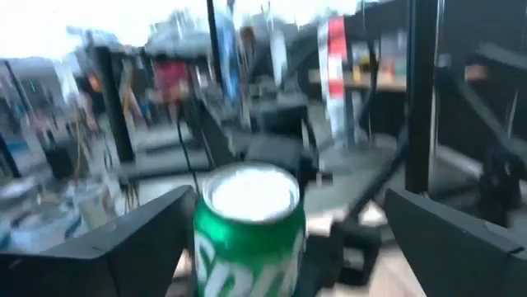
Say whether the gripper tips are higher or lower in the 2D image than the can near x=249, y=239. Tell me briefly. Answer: In the 2D image, the gripper tips appear higher than the can near x=249, y=239.
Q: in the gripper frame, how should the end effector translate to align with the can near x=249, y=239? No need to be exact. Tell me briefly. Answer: Just 2 cm left and 3 cm down.
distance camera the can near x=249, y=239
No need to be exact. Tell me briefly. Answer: 13 cm, roughly.
